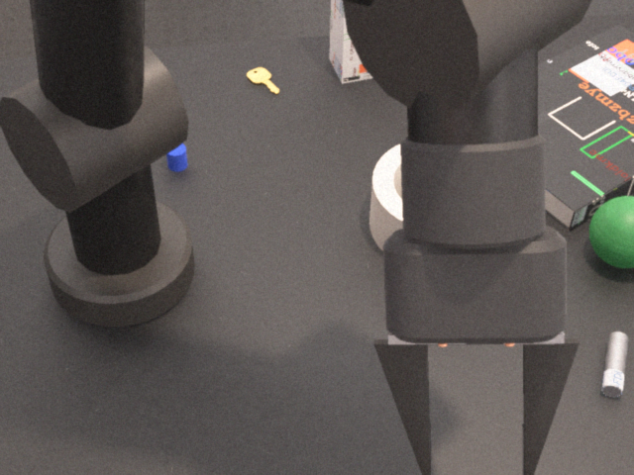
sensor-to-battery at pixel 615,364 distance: 28 inches
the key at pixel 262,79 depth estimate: 38 inches
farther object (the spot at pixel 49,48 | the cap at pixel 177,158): the cap at pixel 177,158
